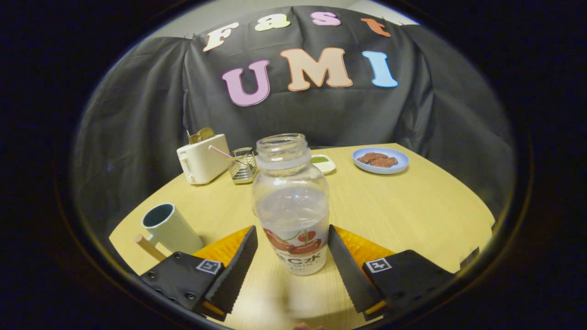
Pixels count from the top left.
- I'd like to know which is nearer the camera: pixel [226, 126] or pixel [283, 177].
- pixel [283, 177]
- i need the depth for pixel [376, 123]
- 642 millimeters
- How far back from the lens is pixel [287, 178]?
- 100 millimeters
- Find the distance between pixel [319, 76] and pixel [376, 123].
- 389 millimeters
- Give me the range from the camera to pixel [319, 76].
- 596 millimeters
